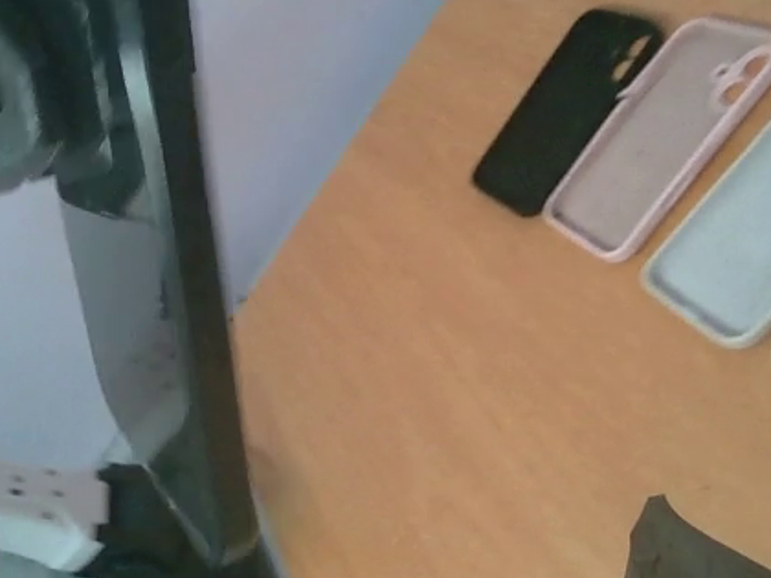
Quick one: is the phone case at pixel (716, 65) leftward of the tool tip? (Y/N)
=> N
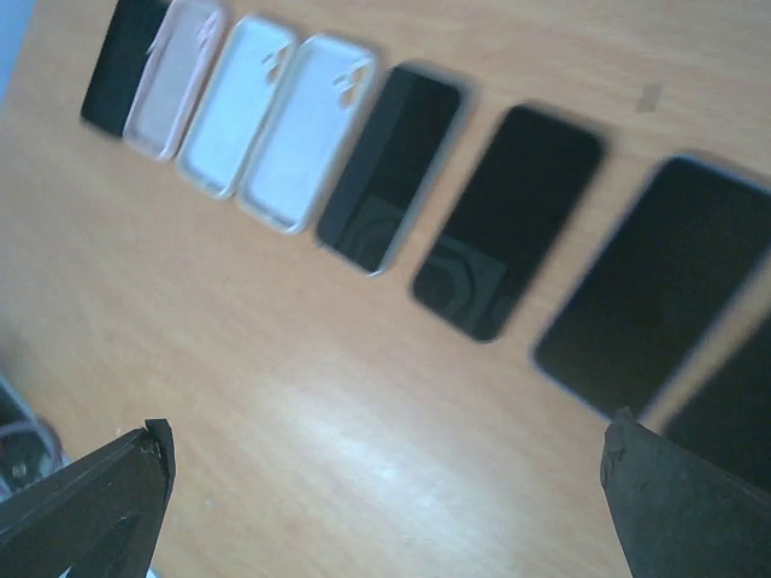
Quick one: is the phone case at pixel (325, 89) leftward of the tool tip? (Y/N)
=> Y
